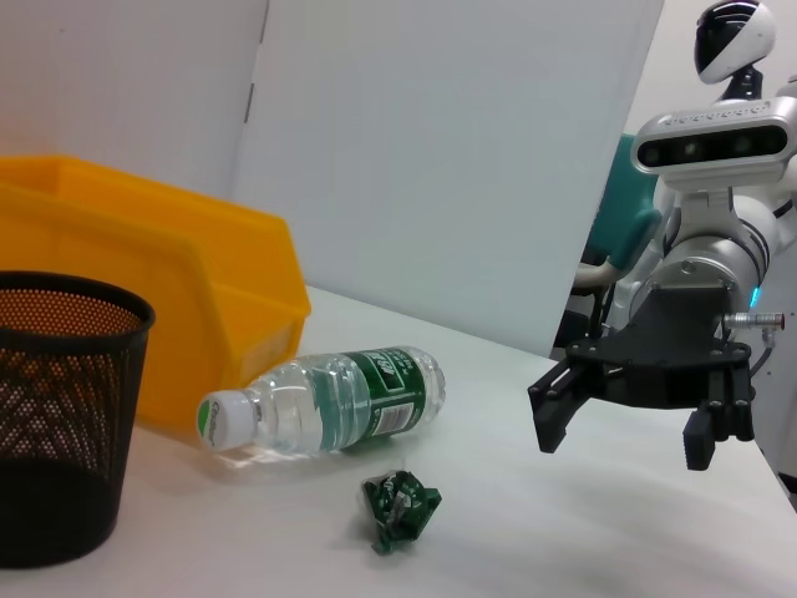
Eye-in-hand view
1. Is the bottle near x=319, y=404 too wide for the robot's fingers, which open to 3 centimeters? Format: JSON
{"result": true}
2. with the bottle as reference, is the yellow bin near x=226, y=254 up or down in the image
Format: JSON
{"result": "up"}
